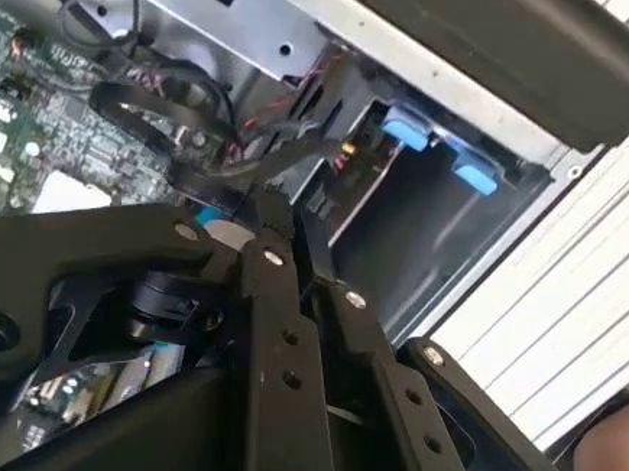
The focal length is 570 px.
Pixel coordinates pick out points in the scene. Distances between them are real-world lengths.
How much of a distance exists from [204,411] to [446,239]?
194 mm

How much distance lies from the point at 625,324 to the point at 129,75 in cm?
40.3

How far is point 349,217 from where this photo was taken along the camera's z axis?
227mm

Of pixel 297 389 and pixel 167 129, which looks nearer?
pixel 297 389

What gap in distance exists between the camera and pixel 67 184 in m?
0.344

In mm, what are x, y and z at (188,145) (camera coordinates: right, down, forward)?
(-76, -54, 340)

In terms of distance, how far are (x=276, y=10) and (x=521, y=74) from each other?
4.06 inches

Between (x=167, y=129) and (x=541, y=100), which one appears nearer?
(x=541, y=100)

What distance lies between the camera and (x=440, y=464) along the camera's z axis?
0.080 m

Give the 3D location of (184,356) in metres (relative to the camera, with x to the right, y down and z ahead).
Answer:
(-0.025, 0.024, 0.109)

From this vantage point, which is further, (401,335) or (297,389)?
(401,335)

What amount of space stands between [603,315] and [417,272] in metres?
0.263

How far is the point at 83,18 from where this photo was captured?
0.308 metres

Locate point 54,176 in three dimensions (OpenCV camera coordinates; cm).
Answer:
(-16.1, -3.6, 34.1)

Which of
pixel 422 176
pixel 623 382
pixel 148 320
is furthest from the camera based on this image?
pixel 623 382

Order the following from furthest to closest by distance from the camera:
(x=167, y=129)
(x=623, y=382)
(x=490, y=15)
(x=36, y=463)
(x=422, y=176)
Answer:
1. (x=623, y=382)
2. (x=167, y=129)
3. (x=422, y=176)
4. (x=490, y=15)
5. (x=36, y=463)

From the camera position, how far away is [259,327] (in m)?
0.091

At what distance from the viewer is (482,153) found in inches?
8.37

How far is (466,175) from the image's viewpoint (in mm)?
211

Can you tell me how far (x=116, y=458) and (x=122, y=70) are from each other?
0.955ft

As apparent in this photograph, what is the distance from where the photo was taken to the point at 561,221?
0.412m

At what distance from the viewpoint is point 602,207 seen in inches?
16.12

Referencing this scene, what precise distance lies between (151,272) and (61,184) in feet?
0.900
